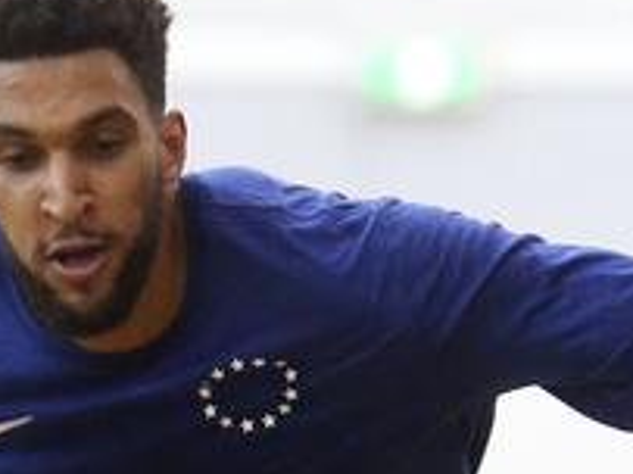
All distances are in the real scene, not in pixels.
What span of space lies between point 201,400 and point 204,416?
0.07 feet

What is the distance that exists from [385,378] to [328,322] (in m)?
0.10

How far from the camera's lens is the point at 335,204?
976cm

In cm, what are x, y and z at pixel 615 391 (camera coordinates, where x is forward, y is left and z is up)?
(940, -39, -20)

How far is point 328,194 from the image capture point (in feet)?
32.6

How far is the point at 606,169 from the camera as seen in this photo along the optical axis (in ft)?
86.4

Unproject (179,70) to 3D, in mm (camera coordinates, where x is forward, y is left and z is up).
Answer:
(26458, 503, 611)

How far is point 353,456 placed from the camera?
9569 mm

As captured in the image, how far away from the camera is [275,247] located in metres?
9.63

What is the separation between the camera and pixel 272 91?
2643 cm

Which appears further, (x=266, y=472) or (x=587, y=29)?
(x=587, y=29)

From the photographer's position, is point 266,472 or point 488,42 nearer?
point 266,472

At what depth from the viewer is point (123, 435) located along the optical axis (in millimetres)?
9573

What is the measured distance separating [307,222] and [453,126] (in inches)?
661

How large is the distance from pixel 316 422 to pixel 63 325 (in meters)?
0.36

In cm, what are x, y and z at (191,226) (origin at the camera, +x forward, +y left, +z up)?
(969, 17, 1)

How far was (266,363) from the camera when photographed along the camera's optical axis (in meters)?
9.51

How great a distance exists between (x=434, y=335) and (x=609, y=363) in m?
0.28

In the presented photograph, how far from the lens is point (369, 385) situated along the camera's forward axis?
9.52 meters

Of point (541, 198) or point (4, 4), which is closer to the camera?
point (4, 4)

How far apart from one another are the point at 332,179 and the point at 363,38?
0.54 meters
